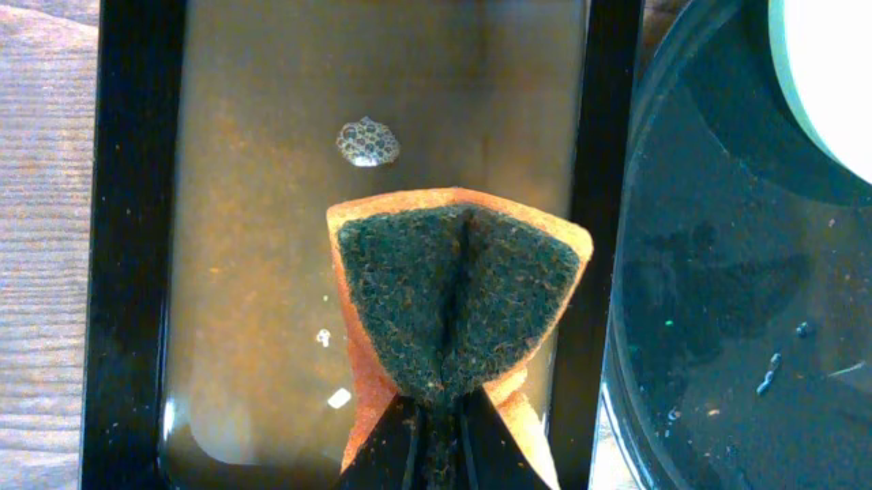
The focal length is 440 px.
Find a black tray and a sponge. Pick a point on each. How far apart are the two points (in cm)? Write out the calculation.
Black tray: at (141, 25), depth ≈ 16.3 cm
Sponge: at (458, 263), depth ≈ 8.7 cm
Gap across the image ≈ 14.3 cm
Depth gap = 16.3 − 8.7 = 7.6 cm
Straight-line distance = √(gap across the image² + depth gap²) = √(14.3² + 7.6²) = 16.2 cm
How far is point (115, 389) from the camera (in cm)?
16.7
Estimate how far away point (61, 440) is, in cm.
19.8
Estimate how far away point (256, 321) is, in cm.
19.6
